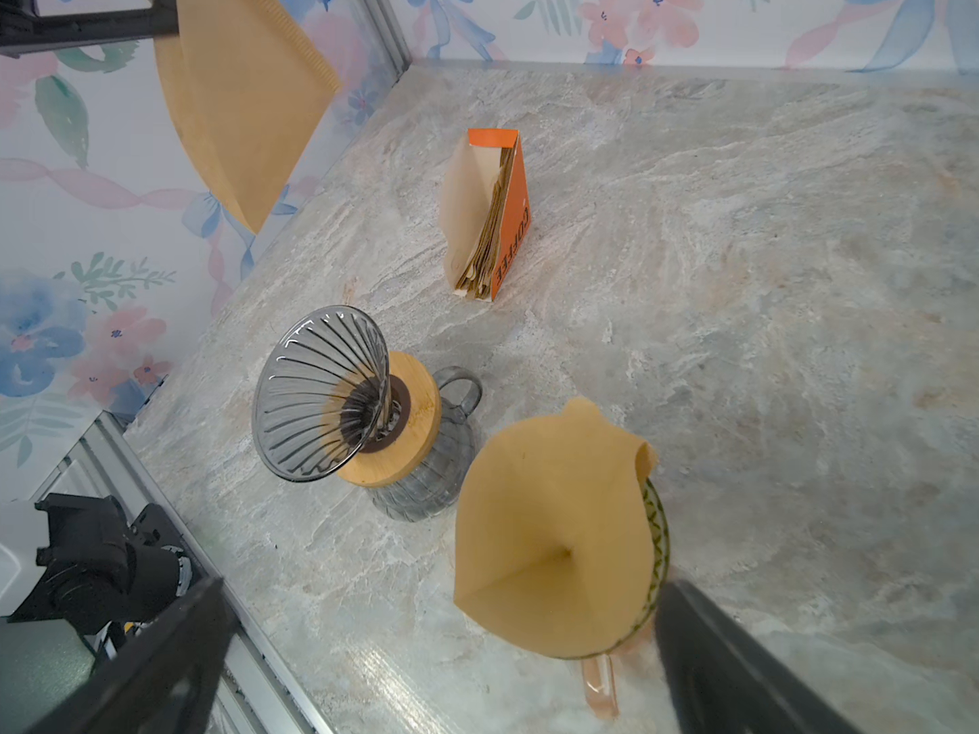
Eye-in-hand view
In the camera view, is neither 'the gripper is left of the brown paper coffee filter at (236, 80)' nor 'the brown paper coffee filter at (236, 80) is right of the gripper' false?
no
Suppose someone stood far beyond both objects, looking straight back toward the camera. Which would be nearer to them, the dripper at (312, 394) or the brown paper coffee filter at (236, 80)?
the dripper
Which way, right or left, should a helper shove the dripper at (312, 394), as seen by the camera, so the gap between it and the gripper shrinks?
right
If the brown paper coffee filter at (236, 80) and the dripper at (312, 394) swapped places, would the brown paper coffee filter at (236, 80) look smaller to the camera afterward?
yes
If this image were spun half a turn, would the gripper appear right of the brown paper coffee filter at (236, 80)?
no
